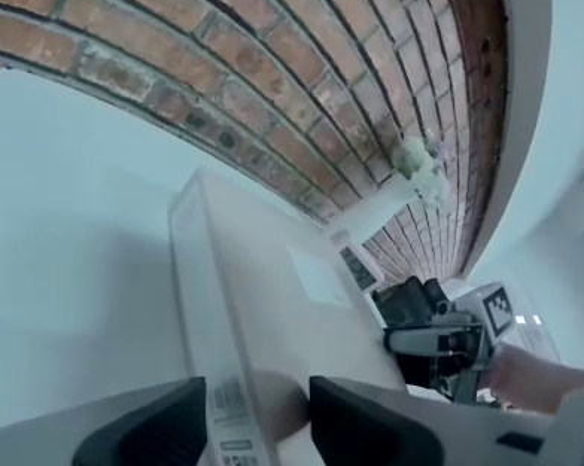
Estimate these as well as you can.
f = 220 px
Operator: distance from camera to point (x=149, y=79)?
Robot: ~252 mm
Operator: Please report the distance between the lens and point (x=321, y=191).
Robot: ~571 mm
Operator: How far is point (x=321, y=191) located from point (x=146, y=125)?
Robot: ~407 mm
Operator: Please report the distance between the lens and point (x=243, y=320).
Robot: ~97 mm
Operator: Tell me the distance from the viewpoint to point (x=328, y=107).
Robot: ~407 mm
